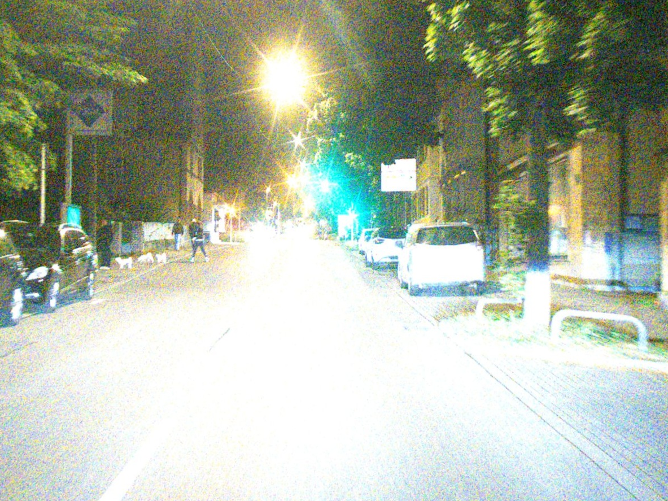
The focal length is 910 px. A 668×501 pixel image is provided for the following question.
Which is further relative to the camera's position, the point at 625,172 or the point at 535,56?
the point at 625,172

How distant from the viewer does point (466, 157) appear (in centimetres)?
3750

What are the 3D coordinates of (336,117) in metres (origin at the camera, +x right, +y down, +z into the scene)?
(0.13, -5.44, 38.84)

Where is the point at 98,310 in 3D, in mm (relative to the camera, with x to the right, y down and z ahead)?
(-4225, 1028, 16423)

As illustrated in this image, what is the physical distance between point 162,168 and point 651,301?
49254 mm

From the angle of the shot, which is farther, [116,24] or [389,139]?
[389,139]

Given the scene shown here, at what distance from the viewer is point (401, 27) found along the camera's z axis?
40224 millimetres

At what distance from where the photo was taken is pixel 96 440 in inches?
257

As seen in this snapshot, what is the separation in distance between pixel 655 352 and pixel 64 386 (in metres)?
6.26

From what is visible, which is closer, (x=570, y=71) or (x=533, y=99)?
(x=570, y=71)

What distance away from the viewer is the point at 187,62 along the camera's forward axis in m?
65.5

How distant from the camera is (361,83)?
3808 centimetres

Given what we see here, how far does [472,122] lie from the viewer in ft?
119

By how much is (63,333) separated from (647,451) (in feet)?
29.4

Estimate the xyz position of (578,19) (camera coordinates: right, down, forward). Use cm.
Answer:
(278, -251, 1030)

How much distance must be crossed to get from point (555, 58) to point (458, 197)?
29.3m

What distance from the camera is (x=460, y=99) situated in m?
38.9

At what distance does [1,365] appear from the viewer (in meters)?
10.1

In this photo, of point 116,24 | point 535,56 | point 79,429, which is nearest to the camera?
point 79,429

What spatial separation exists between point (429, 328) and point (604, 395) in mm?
5497

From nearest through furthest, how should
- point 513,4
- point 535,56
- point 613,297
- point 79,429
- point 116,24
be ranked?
point 79,429, point 535,56, point 513,4, point 613,297, point 116,24

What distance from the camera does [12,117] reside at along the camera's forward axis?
1758 cm

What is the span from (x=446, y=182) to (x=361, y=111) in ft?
22.6
